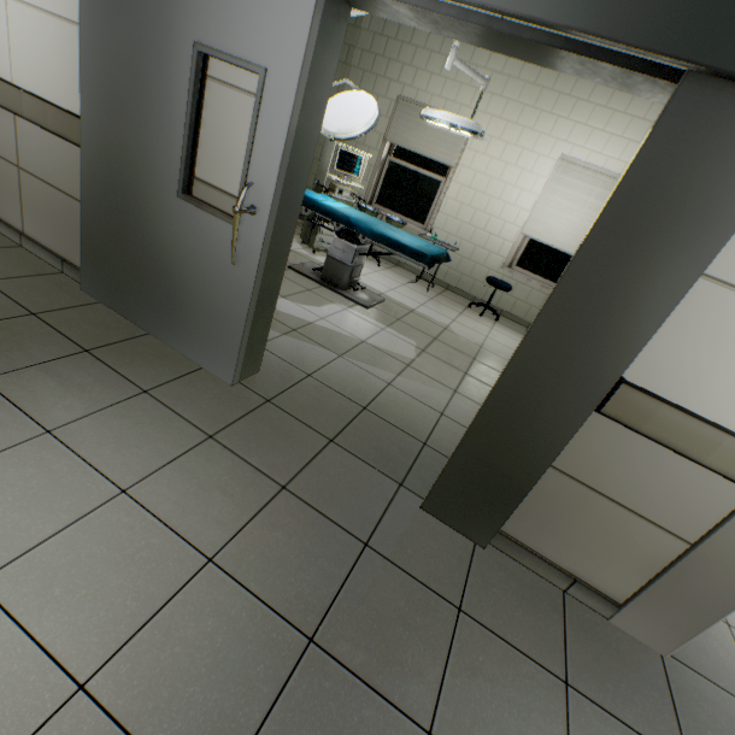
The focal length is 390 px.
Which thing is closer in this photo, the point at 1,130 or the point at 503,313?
the point at 1,130

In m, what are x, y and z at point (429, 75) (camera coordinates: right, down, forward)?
(0.95, -4.47, 5.86)

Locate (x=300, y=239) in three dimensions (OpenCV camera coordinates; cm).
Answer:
(-109, -209, 625)

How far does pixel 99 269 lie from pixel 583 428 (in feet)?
10.4

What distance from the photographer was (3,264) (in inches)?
110

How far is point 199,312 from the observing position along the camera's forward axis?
2.42m

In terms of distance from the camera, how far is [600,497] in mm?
1838

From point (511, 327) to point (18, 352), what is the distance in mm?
5878

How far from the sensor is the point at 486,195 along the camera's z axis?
608 centimetres

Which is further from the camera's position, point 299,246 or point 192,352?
point 299,246

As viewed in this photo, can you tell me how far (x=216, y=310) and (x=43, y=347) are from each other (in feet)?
3.25

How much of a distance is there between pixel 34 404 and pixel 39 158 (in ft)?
6.43

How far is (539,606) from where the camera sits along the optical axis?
6.32ft

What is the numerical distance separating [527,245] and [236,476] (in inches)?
232

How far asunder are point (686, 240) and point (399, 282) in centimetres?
487

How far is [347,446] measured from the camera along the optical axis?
7.96 ft

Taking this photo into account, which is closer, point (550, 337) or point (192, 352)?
point (550, 337)

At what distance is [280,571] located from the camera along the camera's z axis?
1623mm

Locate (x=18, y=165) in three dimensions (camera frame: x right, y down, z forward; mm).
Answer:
(-2567, -1486, 2808)

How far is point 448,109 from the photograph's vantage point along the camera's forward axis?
5.90 meters

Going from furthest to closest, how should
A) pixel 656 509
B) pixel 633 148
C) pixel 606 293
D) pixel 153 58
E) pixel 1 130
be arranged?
pixel 633 148, pixel 1 130, pixel 153 58, pixel 656 509, pixel 606 293

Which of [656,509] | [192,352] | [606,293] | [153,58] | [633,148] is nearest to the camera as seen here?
[606,293]

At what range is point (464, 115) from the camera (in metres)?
5.84
